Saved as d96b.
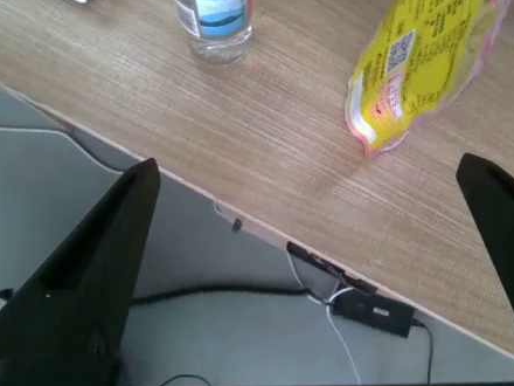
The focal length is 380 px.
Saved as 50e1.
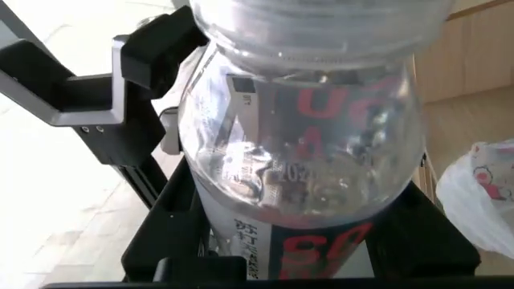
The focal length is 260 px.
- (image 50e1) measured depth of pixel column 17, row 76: 9.1in
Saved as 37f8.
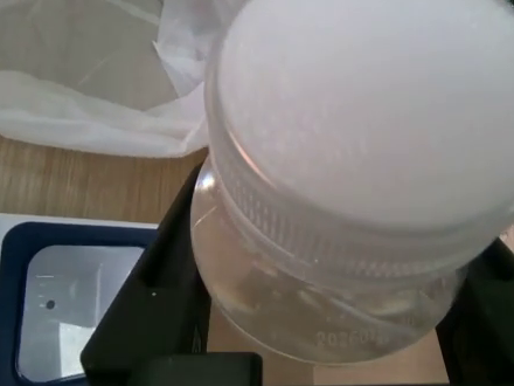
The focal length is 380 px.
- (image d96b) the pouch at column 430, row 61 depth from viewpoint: 7.6in
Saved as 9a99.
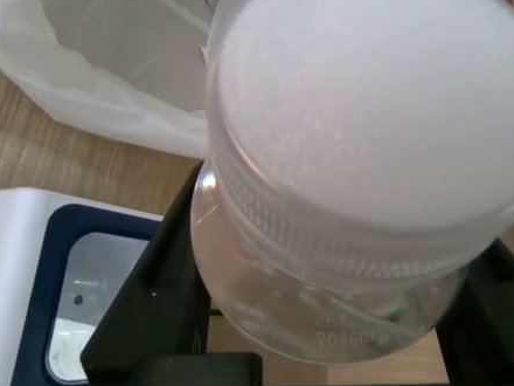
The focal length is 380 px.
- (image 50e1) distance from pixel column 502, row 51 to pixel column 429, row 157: 13.0in
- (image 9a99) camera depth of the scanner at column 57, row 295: 6.4in
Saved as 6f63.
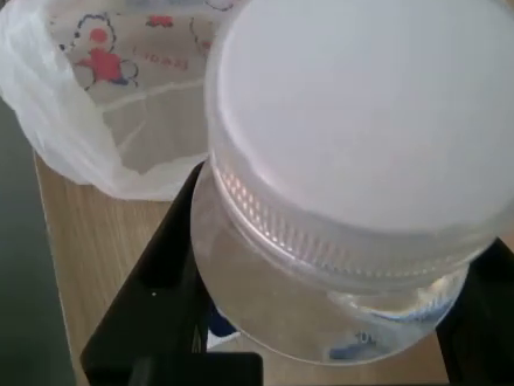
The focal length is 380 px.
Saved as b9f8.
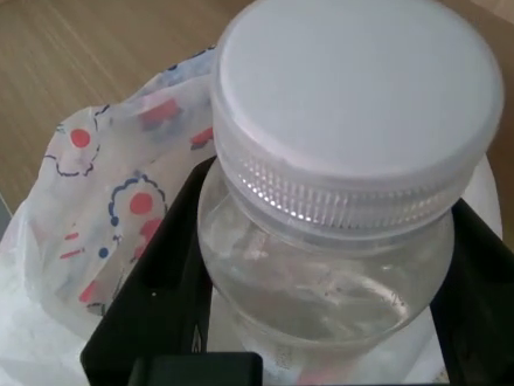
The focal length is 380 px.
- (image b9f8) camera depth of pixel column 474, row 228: 3.4in
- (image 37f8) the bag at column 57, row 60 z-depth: 10.3in
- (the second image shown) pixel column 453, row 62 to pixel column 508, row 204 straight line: 16.1in
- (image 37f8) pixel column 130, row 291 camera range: 3.1in
